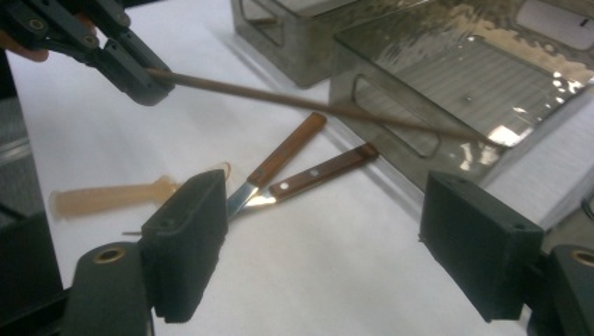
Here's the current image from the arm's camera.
Can you tell how far pixel (x=308, y=303) is from the camera? Use m. A rough figure will do. Just the number.
0.19
Give the depth of pixel (x=324, y=72) relative to the camera. Use m. A rough figure will do. Just the number.
0.32
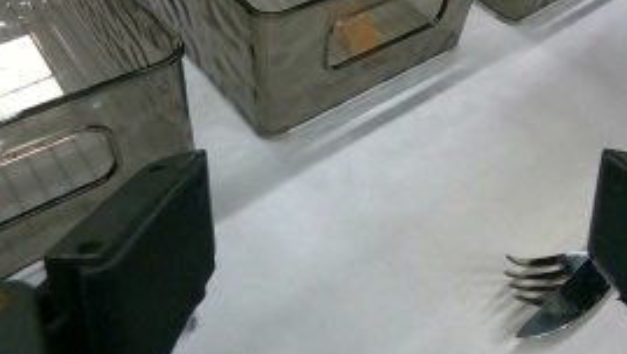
Can you tell how far pixel (x=546, y=317) is from the camera? Use m. A rough figure will do. Just the number.
0.20
Give the depth of pixel (x=290, y=262) relative to the camera. Use m. A rough figure will do. Just the number.
0.22
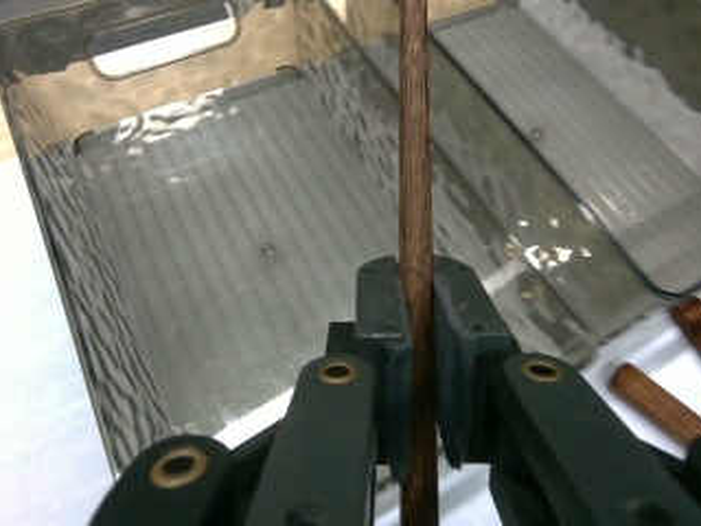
Can you tell how far pixel (x=215, y=316) is from the camera? Use m. A rough figure will do. Just the number.
0.24
Give the depth of pixel (x=198, y=66) relative to the camera. Use m. A rough figure will do. Just the number.
0.30
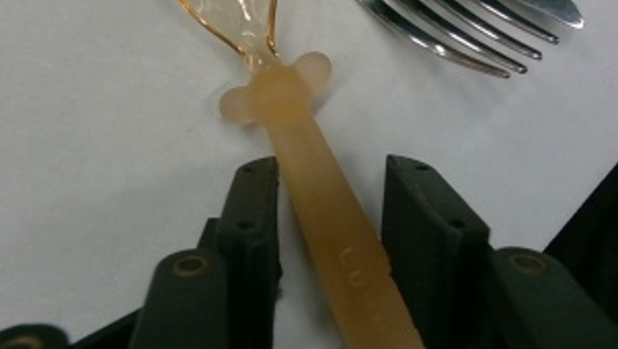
Can you tell how far pixel (x=356, y=261) is from the camera? Use m. A rough figure will do. Just the number.
0.09
Give the depth of pixel (x=175, y=148) relative to the camera. Use m. A rough figure will do. Just the number.
0.11
